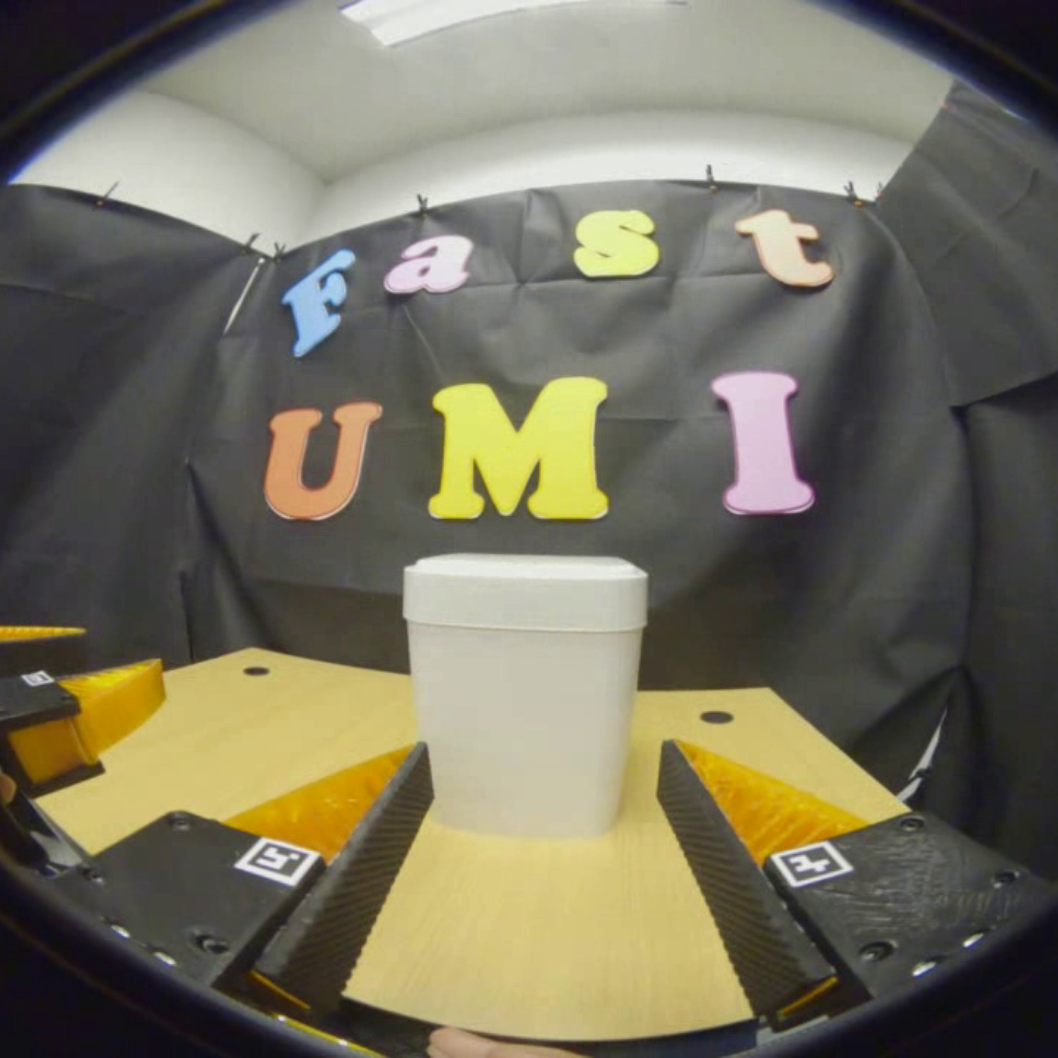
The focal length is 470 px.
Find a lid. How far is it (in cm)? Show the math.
Position in the image: (538, 592)
Endpoints: (405, 589), (646, 595)
Apparent size = √((646 − 405)² + (595 − 589)²) = 241 px
Actual size ≈ 19.1 cm
Distance = focal length × actual size / apparent size = 470 × 19.1 / 241 = 37.2 cm
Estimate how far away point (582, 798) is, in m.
0.375
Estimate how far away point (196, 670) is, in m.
0.707
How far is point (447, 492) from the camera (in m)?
0.906
